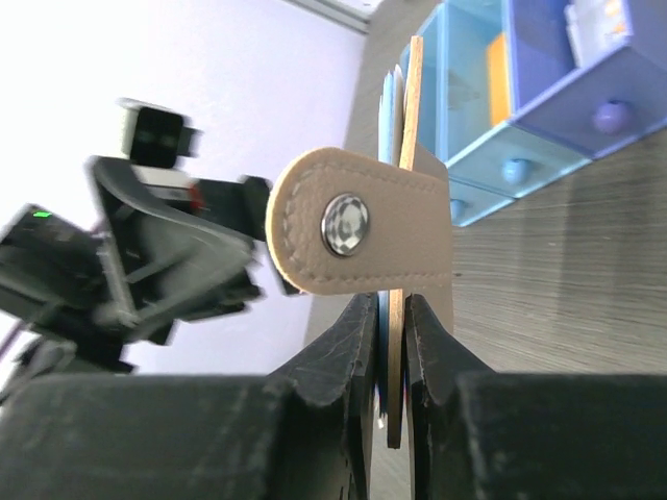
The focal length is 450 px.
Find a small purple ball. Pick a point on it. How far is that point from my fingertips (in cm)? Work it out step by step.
Where the fingertips would meet: at (391, 302), depth ≈ 14.9 cm
Small purple ball: at (614, 111), depth ≈ 24.2 cm
Forward = object depth - fingertip depth = 24.2 - 14.9 = 9.3 cm
Right of the fingertips ≈ 11.9 cm
Down from the fingertips ≈ -9.2 cm
Distance = √(forward² + right² + down²) = √(9.3² + 11.9² + (-9.2)²) = 17.7 cm
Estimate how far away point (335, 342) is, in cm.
9.8
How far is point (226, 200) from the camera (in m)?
0.331
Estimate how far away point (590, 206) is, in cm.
29.6
